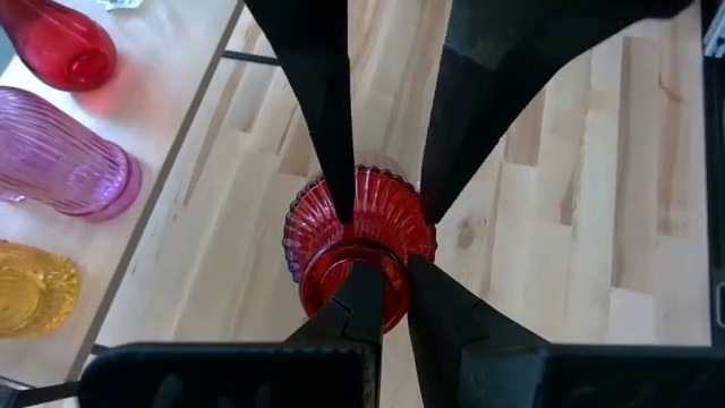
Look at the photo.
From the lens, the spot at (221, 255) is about 16.7 inches away.
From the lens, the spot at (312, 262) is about 4.1 inches away.
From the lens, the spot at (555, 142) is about 17.4 inches away.
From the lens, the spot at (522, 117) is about 17.9 inches away.
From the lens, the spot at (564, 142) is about 17.4 inches away.
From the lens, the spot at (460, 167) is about 4.1 inches away.
